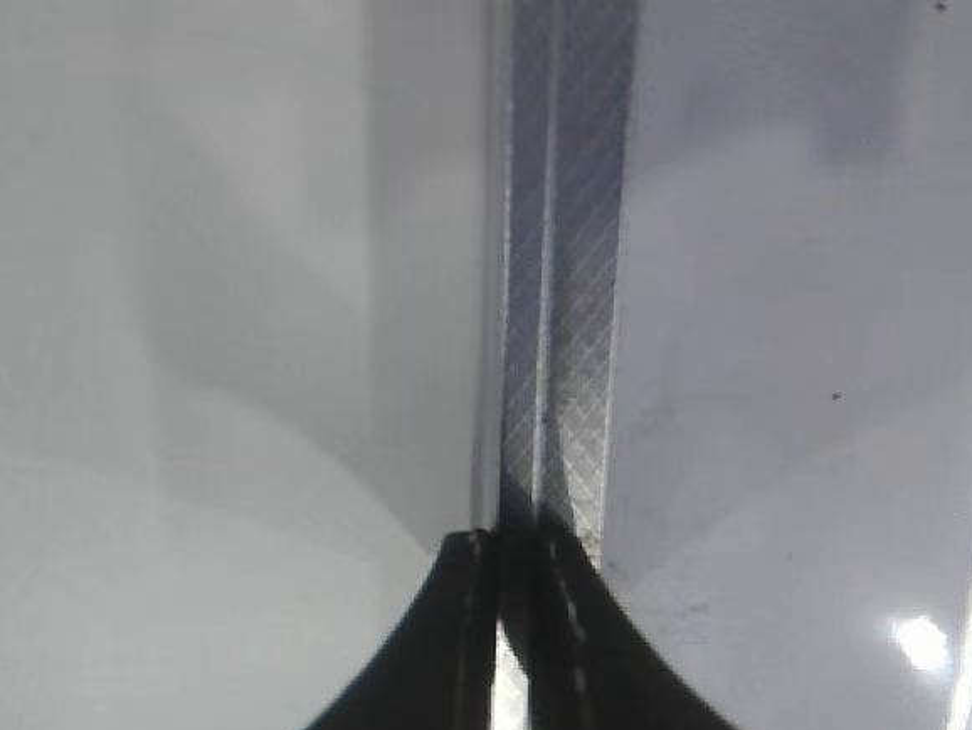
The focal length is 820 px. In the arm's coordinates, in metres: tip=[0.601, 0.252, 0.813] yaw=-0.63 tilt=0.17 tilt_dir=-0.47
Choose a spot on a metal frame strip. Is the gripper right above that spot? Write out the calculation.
Metal frame strip: at (567, 337)
Spot straight below the gripper: (508, 596)
Gap right in the picture ~ 0.007 m
Gap up in the picture ~ 0.042 m
Picture right, in the arm's axes = (cos(yaw), sin(yaw)) = (cos(-0.63), sin(-0.63)) = (0.808, -0.589)
Picture up, in the arm's axes = (-sin(yaw), cos(yaw)) = (0.589, 0.808)
Move = gap right * picture right + gap up * picture up = 0.007 * (0.808, -0.589) + 0.042 * (0.589, 0.808) = (0.030, 0.030) m
New position = tip + move = (0.601, 0.252) + (0.030, 0.030) = (0.631, 0.282) m
Length of the move = sqrt(0.030**2 + 0.030**2) = 0.042 m
Lined up (within 0.02 m)? 0.042 >= 0.02, so no
